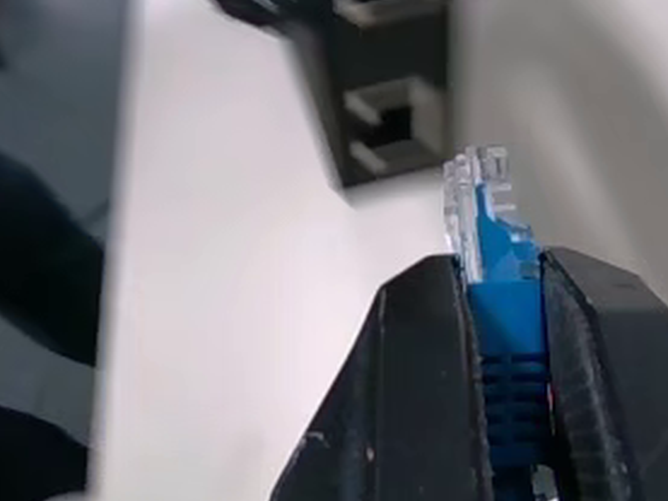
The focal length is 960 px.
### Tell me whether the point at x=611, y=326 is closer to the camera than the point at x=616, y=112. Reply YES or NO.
YES

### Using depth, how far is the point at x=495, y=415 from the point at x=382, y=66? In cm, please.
6.8

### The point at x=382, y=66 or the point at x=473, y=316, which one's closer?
point at x=473, y=316

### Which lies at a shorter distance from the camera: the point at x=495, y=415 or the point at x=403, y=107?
point at x=495, y=415

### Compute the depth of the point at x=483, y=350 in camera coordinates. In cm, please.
8.5

